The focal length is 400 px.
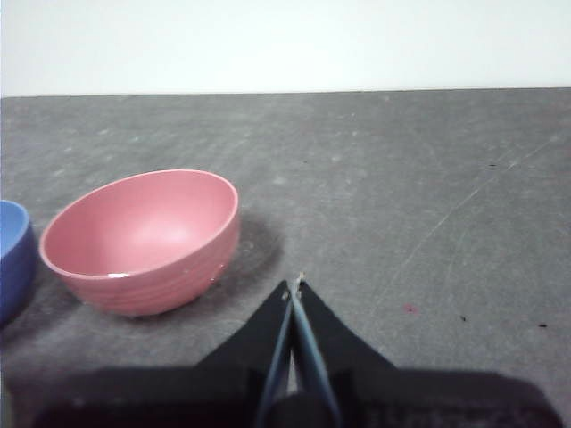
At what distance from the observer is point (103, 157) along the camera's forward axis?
599mm

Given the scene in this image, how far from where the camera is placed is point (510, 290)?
31.4cm

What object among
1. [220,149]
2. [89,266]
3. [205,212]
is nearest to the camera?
[89,266]

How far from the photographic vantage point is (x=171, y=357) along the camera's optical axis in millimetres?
291

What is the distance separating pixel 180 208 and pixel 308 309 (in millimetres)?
302

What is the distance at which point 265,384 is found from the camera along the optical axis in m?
0.08

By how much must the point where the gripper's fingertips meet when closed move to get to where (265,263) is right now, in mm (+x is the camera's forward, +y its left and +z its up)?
(235, 25, -21)

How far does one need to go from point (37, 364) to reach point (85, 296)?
2.89 inches

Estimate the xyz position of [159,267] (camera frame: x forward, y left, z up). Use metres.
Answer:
(0.262, 0.087, -0.036)

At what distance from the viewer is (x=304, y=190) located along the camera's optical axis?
47.0 cm

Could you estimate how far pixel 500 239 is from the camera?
14.38 inches

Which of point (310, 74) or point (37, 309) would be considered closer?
point (37, 309)

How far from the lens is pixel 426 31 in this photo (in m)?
0.69

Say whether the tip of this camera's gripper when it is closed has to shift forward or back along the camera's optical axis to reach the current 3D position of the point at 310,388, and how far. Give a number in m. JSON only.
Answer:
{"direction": "back", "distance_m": 0.036}

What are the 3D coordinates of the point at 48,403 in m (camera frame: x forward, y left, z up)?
(0.267, 0.162, -0.127)

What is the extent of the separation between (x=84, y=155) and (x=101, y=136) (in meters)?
0.07

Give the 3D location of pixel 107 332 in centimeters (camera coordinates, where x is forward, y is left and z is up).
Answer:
(31.6, 14.5, -9.3)

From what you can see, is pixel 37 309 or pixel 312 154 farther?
pixel 312 154

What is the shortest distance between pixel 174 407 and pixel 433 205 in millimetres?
401

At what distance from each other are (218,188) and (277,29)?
49.1 cm

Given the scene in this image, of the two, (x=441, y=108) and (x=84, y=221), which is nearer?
(x=84, y=221)

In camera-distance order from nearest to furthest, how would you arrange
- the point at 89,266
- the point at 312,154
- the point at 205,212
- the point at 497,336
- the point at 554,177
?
the point at 497,336 < the point at 89,266 < the point at 205,212 < the point at 554,177 < the point at 312,154

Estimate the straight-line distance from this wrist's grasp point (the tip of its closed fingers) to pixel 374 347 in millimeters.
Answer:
173

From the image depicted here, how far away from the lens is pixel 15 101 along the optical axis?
902 mm

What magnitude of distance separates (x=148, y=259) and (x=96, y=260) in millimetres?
44

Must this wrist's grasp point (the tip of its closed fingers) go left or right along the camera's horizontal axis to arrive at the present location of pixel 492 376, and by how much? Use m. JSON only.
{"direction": "right", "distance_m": 0.029}

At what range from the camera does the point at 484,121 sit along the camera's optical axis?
587mm
